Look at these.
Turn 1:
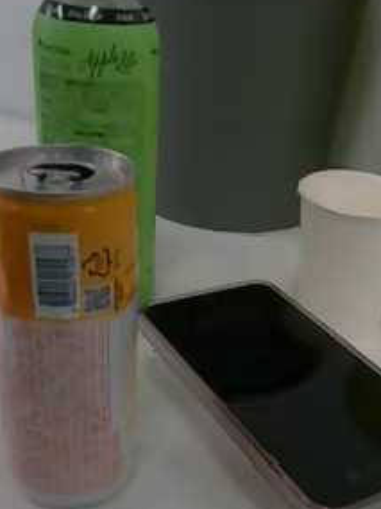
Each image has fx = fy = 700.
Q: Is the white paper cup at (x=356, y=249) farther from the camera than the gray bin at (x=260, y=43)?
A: no
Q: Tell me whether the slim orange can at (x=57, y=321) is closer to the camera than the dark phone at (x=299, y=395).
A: yes
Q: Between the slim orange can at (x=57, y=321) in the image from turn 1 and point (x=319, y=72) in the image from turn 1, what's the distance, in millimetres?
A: 340
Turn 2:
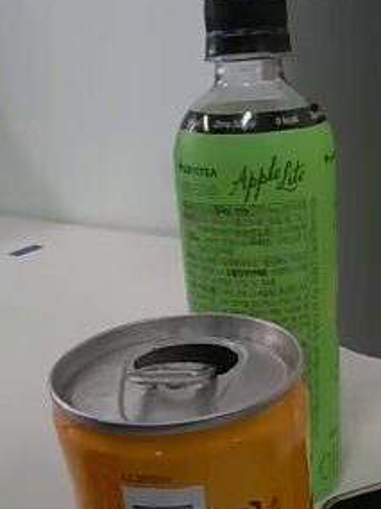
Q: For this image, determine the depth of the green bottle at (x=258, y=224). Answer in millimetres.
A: 257
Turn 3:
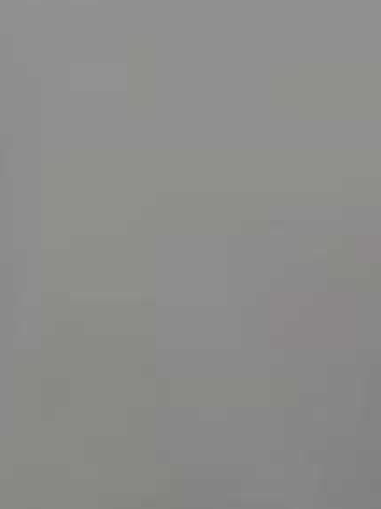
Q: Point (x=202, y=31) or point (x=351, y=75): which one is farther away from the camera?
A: point (x=202, y=31)
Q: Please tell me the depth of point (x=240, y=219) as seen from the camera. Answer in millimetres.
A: 325
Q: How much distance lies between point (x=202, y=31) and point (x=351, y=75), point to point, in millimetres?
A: 84
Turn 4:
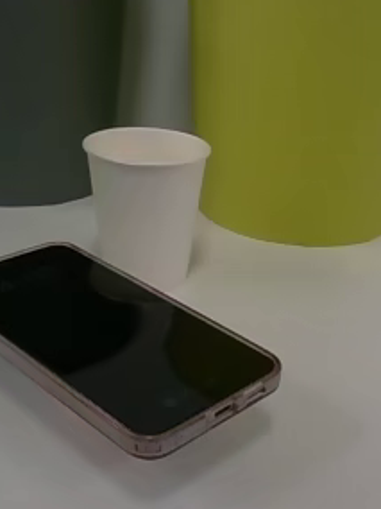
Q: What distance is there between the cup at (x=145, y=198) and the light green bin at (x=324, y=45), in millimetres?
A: 152
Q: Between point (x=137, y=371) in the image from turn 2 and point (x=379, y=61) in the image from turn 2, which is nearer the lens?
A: point (x=137, y=371) in the image from turn 2
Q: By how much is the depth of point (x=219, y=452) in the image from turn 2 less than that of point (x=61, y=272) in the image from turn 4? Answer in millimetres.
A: 237
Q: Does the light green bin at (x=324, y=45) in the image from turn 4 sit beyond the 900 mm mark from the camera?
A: no
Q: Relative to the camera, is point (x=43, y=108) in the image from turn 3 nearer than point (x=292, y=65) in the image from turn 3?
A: no
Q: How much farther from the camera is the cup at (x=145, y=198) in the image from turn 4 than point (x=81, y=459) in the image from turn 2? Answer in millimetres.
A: 265
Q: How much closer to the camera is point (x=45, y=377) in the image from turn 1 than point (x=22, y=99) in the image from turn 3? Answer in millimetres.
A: 197
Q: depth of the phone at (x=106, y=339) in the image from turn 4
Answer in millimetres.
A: 302
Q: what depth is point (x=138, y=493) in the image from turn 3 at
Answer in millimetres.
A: 390
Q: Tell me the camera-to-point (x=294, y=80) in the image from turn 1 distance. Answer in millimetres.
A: 501
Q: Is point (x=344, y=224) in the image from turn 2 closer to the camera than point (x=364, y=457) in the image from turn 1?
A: no
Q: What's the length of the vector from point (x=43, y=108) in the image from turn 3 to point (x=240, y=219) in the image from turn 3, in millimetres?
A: 162
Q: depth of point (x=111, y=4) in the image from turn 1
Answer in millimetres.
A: 347
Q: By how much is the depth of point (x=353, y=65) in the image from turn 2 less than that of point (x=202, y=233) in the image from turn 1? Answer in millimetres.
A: 171
